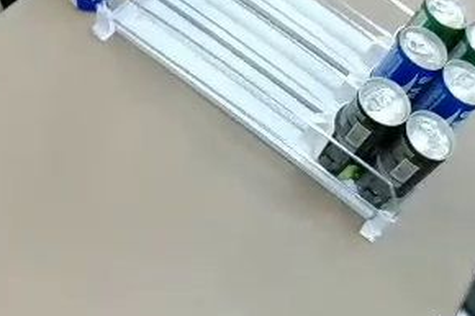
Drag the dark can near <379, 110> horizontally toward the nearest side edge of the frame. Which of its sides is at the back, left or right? Left
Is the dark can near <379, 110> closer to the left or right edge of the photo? Right
